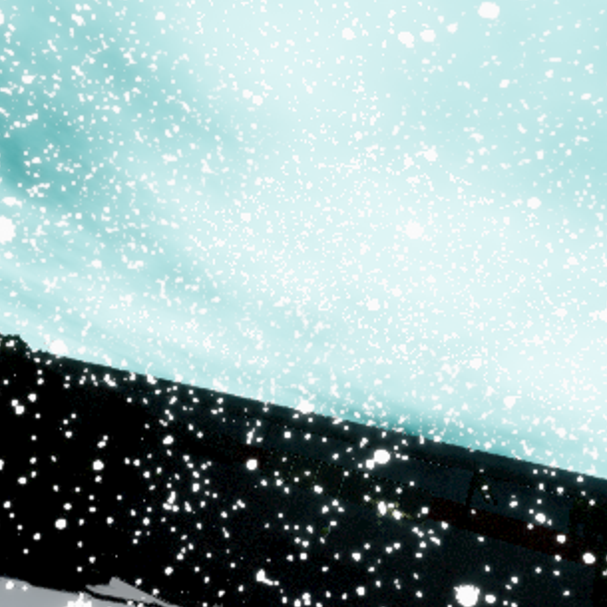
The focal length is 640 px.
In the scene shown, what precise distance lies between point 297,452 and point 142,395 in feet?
39.2

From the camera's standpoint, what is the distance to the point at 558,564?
24.1m

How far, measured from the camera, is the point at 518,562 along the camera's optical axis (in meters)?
24.8

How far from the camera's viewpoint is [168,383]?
3803 cm

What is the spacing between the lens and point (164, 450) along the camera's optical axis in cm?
3587

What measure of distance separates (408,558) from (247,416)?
1168 centimetres

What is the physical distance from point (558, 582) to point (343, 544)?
927 cm

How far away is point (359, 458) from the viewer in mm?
30192

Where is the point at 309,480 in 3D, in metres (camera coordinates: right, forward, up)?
(0.33, 30.95, -8.95)

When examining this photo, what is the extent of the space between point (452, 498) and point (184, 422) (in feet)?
53.3

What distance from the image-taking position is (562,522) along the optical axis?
2481 centimetres

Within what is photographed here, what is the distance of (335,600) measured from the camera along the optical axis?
27616mm

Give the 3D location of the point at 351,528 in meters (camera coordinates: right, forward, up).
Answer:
(2.23, 28.63, -10.53)

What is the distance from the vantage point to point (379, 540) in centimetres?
2776

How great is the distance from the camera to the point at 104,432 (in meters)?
30.2

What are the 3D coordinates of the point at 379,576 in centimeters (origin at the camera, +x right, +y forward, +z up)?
(333, 2697, -1206)
